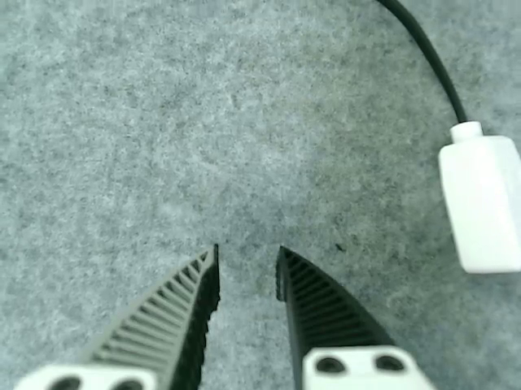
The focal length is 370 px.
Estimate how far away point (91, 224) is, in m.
0.152
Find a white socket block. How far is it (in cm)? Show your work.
Pixel: (480, 166)
Edges: (479, 123), (479, 272)
Apparent size = 272 − 123 = 149 px
True size ≈ 5.6 cm
Depth = focal length × true size ÷ apparent size = 370 × 5.6 ÷ 149 = 13.9 cm
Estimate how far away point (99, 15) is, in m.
0.159
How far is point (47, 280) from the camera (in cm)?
15.0
